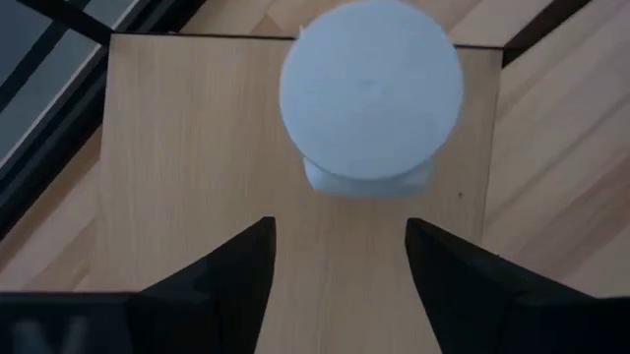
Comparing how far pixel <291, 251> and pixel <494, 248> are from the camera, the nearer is pixel <291, 251>.
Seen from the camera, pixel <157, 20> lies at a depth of 20.1 cm.
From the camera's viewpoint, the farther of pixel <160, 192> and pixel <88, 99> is pixel <88, 99>.
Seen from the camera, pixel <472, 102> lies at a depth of 14.2 cm.
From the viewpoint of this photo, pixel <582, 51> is 17.3 cm away.
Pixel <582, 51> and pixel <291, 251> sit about 19.1 cm from each other.
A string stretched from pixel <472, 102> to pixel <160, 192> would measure 15.7 cm.
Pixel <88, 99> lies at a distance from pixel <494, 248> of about 26.7 cm.
